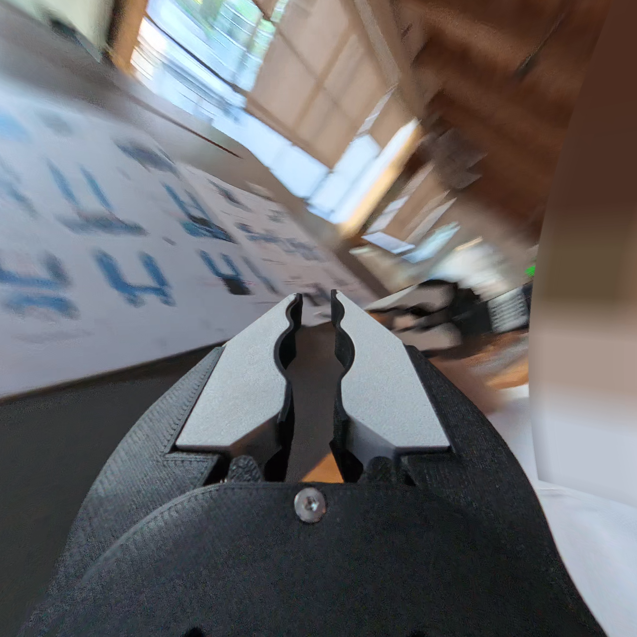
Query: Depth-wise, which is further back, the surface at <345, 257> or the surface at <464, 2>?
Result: That's the surface at <464, 2>.
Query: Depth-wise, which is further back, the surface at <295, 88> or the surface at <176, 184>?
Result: That's the surface at <295, 88>.
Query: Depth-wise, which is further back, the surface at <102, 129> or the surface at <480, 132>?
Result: That's the surface at <480, 132>.
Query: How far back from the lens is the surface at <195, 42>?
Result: 2.78 m, roughly.
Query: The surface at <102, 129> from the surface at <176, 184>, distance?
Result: approx 0.08 m
